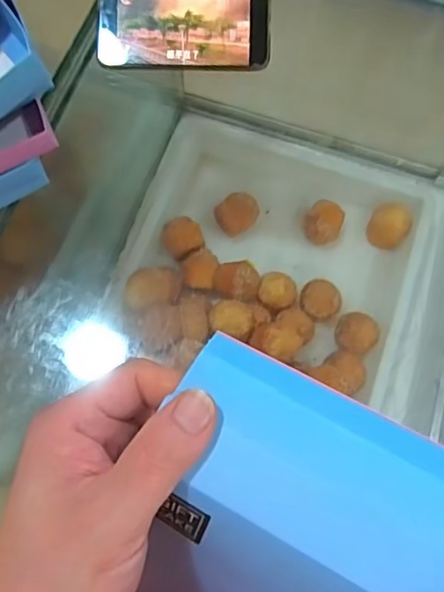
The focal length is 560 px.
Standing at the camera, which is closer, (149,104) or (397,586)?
(397,586)

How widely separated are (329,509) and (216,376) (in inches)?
2.56

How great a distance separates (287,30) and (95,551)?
175.3 centimetres

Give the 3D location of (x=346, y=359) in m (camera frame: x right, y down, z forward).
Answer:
(0.165, 0.084, 0.742)

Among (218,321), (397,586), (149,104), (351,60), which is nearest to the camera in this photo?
(397,586)

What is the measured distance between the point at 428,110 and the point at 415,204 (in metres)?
0.961

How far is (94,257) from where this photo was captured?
2.632 feet

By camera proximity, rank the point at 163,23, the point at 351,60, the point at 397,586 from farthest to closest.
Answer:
1. the point at 351,60
2. the point at 163,23
3. the point at 397,586

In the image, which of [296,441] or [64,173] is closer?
[296,441]

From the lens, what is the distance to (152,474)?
0.203 m

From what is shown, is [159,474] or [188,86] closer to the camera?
[159,474]

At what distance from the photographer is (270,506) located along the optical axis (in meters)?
0.214

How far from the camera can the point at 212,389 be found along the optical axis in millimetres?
225

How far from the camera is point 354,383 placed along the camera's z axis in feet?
2.372

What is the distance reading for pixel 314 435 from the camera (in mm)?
216

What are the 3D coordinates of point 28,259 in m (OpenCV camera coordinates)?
(-0.262, -0.050, 0.750)

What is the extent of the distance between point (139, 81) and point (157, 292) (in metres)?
0.306

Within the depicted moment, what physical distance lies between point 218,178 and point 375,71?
105.8 cm

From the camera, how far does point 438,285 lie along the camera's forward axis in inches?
32.31

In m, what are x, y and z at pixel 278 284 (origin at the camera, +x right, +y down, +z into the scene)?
(0.078, -0.015, 0.764)

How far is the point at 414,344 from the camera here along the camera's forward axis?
31.55 inches

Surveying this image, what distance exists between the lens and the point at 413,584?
0.201 metres

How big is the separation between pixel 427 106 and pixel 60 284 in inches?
50.19
